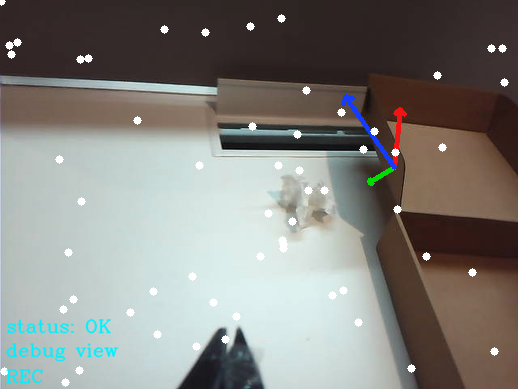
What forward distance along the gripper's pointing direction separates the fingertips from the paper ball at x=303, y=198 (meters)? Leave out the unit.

0.324

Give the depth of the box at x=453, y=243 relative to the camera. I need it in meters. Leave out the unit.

0.430

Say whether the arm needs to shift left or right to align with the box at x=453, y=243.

right

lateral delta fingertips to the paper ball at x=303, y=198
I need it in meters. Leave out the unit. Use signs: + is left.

-0.052

